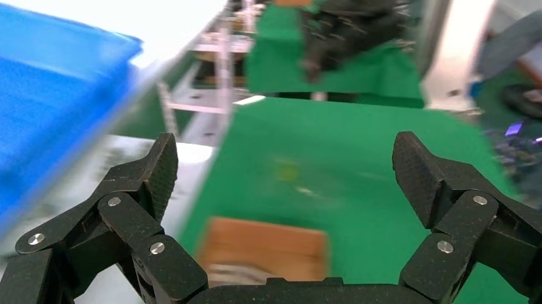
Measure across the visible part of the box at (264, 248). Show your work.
Physical size ≈ 19.7 cm
Endpoints: (198, 252), (328, 246)
Size in the image = √((328 - 198)² + (252 - 246)²) = 130 px
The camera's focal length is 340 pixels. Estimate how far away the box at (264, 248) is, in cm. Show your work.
Depth = focal length · physical size / size in the image = 340 · 19.7 / 130 = 51.5 cm
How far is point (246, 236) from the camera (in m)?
0.538
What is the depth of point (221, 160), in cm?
74.1
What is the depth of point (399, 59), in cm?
140.2
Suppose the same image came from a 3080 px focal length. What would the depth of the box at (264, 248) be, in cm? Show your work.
Depth = focal length · physical size / size in the image = 3080 · 19.7 / 130 = 466.7 cm
